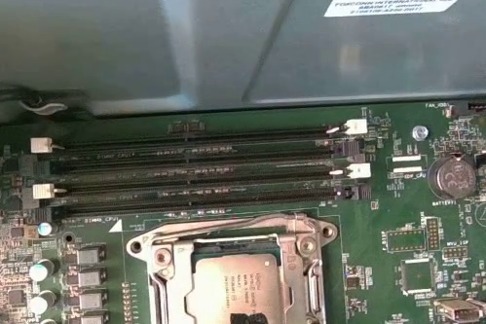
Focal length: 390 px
[request] In the real world, how wide is the coin battery?
[reply] 0.9in
[request] What is the depth value of the cpu cover?
[reply] 7.3in
